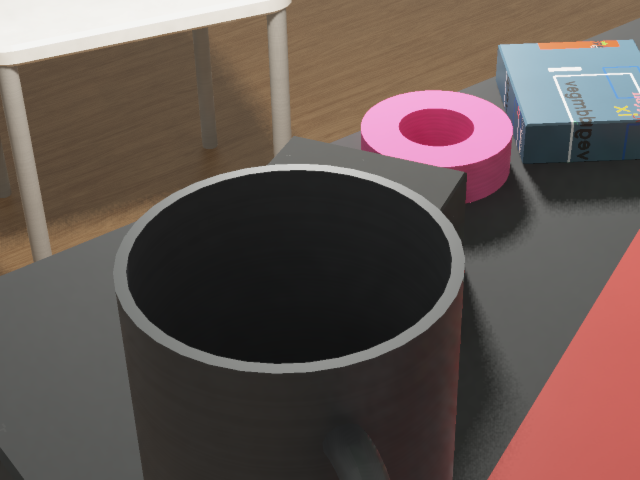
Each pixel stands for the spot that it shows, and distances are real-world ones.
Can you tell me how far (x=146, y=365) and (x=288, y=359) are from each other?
8.8 centimetres

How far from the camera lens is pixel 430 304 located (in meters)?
0.316

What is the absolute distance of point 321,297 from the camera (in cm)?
34.4

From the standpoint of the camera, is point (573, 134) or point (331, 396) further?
point (573, 134)

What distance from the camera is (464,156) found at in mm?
502

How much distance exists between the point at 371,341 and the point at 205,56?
72.67 inches

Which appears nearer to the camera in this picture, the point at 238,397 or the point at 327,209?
the point at 238,397

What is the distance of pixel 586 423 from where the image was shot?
40.2 centimetres

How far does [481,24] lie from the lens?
264.8 centimetres

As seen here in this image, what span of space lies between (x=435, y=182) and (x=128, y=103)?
6.599 feet

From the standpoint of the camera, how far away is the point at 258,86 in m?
2.444

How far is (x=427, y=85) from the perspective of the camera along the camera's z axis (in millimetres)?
2431

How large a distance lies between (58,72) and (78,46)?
924 mm

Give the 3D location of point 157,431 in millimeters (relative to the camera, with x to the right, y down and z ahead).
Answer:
(-38, 44, 285)

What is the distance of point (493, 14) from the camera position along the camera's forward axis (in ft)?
8.815

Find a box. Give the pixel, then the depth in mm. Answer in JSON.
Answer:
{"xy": [572, 100], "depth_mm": 536}

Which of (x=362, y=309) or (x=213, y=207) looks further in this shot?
(x=362, y=309)

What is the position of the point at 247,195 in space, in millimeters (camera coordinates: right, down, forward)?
(-19, -12, 322)
